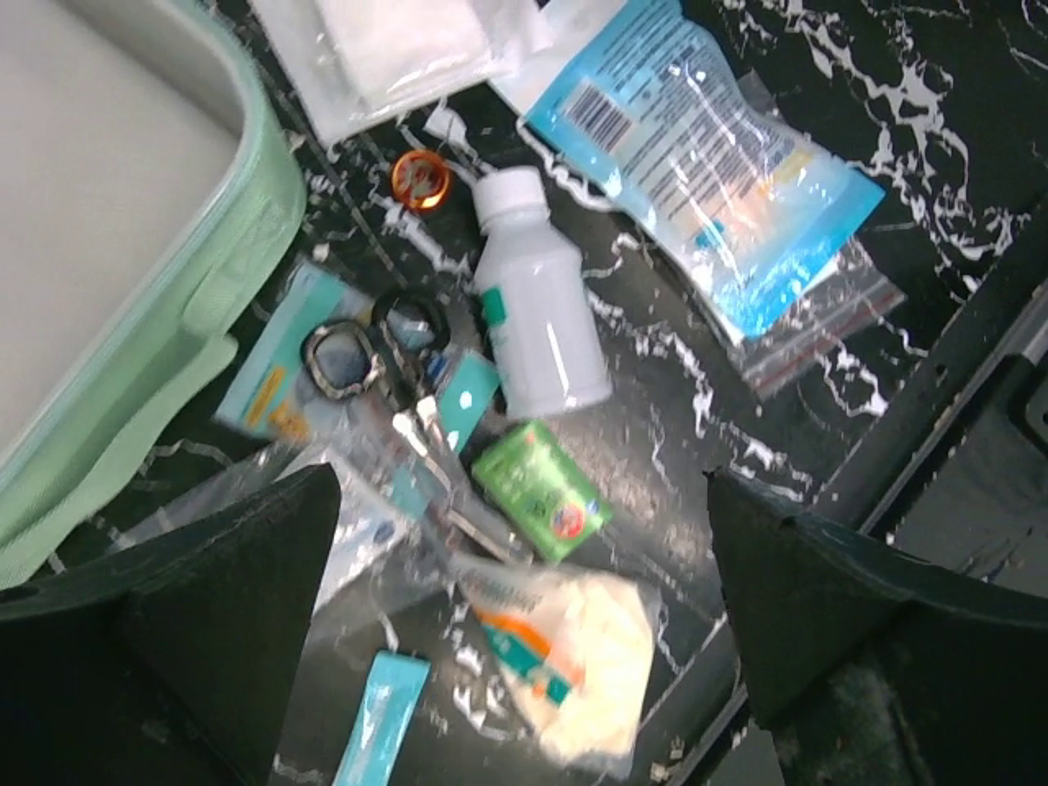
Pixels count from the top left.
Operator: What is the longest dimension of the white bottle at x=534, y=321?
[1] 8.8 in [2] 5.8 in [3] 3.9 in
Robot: [3] 3.9 in
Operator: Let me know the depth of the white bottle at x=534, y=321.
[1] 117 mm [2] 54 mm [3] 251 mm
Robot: [3] 251 mm
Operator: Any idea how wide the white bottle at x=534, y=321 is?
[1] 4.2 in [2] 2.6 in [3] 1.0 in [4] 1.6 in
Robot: [4] 1.6 in
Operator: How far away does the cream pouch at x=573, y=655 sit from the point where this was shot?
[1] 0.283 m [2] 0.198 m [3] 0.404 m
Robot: [1] 0.283 m
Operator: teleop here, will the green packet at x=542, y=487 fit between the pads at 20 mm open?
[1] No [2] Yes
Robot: [1] No
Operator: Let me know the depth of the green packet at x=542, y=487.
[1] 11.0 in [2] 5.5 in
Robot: [1] 11.0 in
